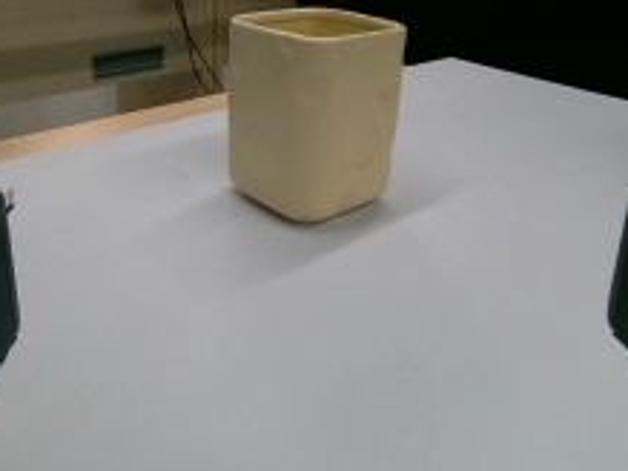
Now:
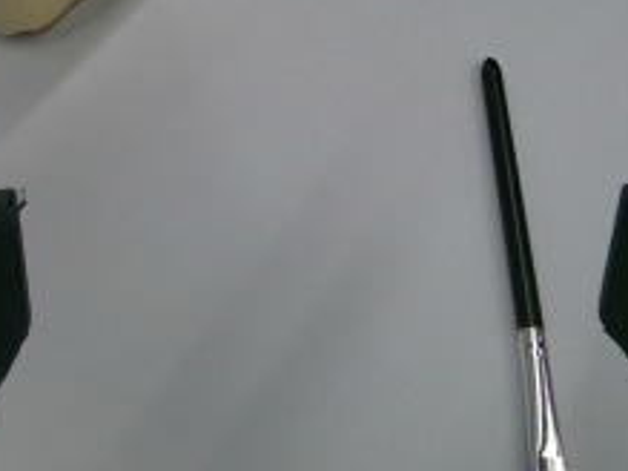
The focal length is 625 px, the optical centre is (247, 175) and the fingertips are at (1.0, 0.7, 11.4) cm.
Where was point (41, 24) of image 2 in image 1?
[319, 217]
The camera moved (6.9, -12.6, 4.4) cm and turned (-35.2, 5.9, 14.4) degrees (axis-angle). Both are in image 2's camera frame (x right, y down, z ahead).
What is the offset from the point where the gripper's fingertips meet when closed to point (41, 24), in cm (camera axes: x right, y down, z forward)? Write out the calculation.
Same point in image 1: (319, 217)
Lens distortion: small
Corrected for the turn = (319, 217) rotated by (35.2, -5.9, -14.4) degrees = (214, -216)
Parallax in y = -216 - 24 = -240 px
Pixels from centre = -216 - 175 = -391 px
Depth = (focal length · move down - pixels from centre · move ahead) / parallax = (625 · (-12.6) - (-391) · 4.4) / (-240) = (-7875 - (-1720.4)) / (-240) = -6154.6 / (-240) = 25.6 cm
Right of the camera = (x - centre x) · depth / focal length = (41 - 247) · 25.6 / 625 = -8.4 cm
Down from the camera = (y - centre y) · depth / focal length = (24 - 175) · 25.6 / 625 = -6.2 cm
From the fingertips = (right, down, depth) - fingertips = (-8.4, -6.2, 25.6) - (1.0, 0.7, 11.4) = (-9.4, -6.9, 14.2) cm
Between the fingers? no
